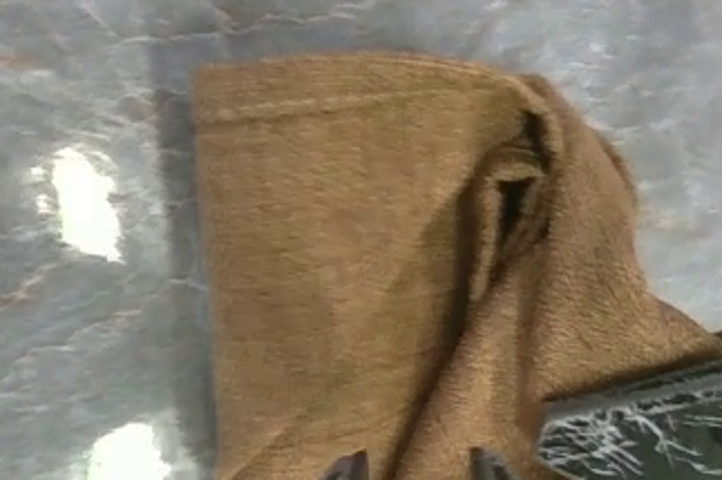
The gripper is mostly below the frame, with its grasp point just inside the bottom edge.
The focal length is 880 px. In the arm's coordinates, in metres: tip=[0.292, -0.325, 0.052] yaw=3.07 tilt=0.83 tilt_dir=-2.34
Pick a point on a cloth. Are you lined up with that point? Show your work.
Cloth: pixel (421, 219)
Where the gripper would land, going straight down: (337, 432)
Gap right in the image ≈ 0.018 m
Gap up in the image ≈ 0.040 m
Image right, in the arm's axes = (cos(yaw), sin(yaw)) = (cos(3.07), sin(3.07)) = (-0.997, 0.072)
Image up, in the arm's axes = (-sin(yaw), cos(yaw)) = (-0.072, -0.997)
Move = gap right * image right + gap up * image up = 0.018 * (-0.997, 0.072) + 0.040 * (-0.072, -0.997) = (-0.021, -0.039) m
Goal = tip + move = (0.292, -0.325) + (-0.021, -0.039) = (0.271, -0.364) m
Distance to move = sqrt((-0.021)^2 + (-0.039)^2) = 0.044 m
Lined up (within 0.02 m)? 0.044 >= 0.02, so no
